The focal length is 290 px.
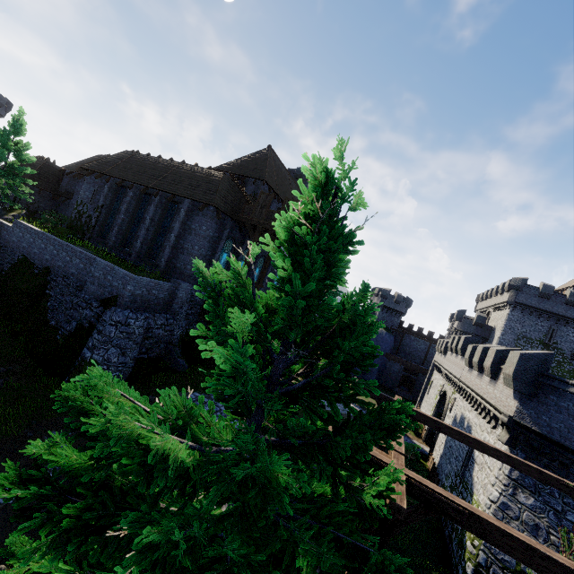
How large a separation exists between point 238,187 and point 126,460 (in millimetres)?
23026

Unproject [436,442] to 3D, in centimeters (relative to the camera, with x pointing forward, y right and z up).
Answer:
(2673, 1391, -1450)

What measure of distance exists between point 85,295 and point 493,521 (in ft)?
65.3

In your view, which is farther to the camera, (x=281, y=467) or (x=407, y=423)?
(x=407, y=423)

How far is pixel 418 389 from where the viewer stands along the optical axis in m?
50.6

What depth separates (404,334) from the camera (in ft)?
194

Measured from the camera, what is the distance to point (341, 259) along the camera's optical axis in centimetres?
334

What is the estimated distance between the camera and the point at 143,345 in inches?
662

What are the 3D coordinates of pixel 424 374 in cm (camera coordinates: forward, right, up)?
(5062, 2428, -1542)

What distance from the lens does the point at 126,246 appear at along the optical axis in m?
23.1

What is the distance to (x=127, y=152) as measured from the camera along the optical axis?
87.7ft

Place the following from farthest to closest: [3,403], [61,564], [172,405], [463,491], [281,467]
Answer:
1. [463,491]
2. [3,403]
3. [61,564]
4. [172,405]
5. [281,467]

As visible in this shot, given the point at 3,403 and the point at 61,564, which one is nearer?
the point at 61,564

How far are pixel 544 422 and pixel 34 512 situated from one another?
1730 centimetres

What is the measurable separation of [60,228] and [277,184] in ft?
71.3

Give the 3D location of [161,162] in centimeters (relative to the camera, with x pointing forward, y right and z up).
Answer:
(2473, -1078, 1071)

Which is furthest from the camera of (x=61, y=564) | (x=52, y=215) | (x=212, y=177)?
(x=52, y=215)

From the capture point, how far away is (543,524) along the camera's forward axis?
11.9 m

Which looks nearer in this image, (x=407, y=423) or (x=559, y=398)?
(x=407, y=423)

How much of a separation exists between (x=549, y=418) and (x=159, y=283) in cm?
2075

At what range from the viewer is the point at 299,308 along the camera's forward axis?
2.85 meters

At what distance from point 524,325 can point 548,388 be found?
34.8m

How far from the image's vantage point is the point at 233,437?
161 inches
